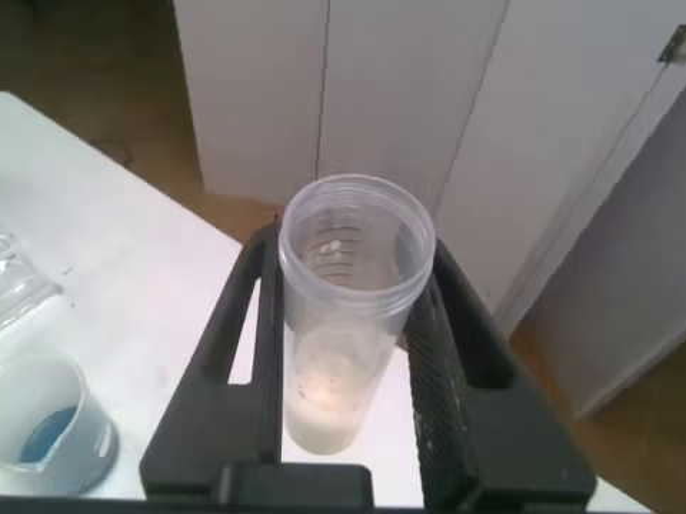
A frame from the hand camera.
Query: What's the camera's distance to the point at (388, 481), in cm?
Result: I'd estimate 37.2 cm.
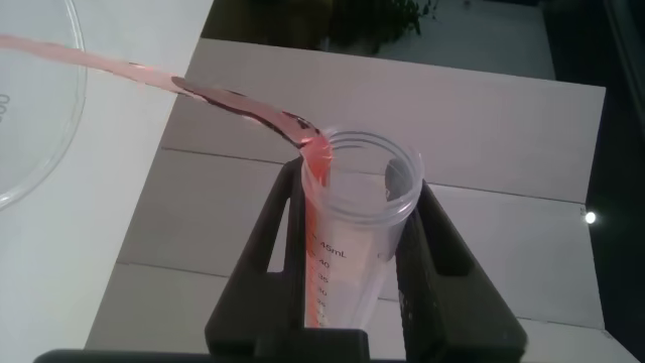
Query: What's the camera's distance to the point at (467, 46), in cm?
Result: I'd estimate 281.9 cm.
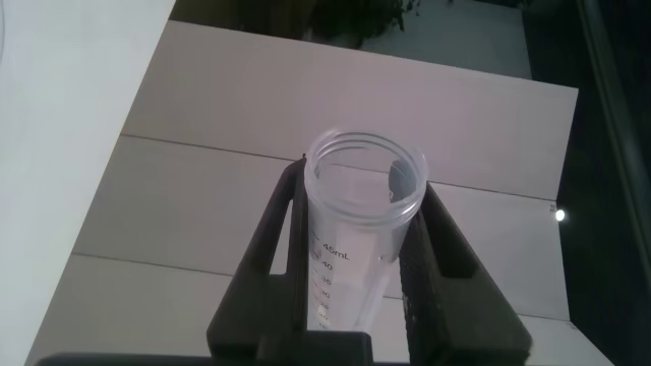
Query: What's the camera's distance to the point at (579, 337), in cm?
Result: I'd estimate 100.7 cm.
